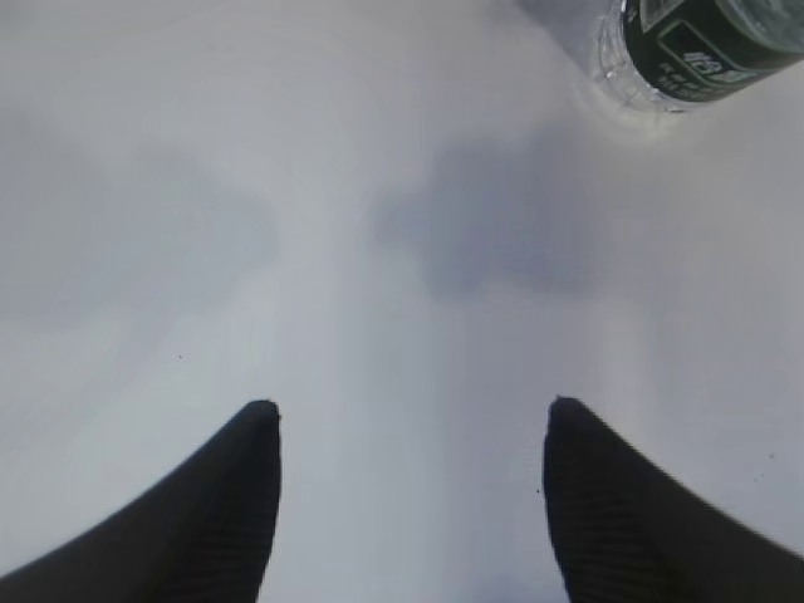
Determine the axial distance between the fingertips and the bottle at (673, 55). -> 13.0 centimetres
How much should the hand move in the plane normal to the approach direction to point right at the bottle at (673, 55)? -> 9.1 centimetres right; 6.8 centimetres up
